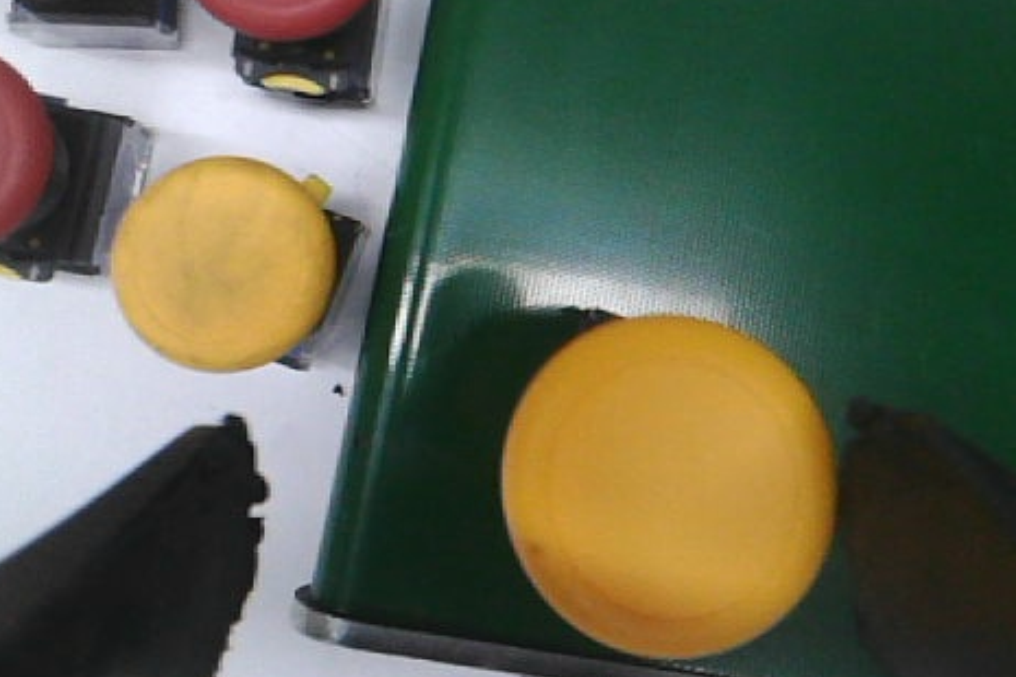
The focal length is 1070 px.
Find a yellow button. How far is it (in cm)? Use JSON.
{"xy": [667, 470], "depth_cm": 12.0}
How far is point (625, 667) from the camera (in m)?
0.194
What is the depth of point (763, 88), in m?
0.205
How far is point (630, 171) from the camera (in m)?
0.202
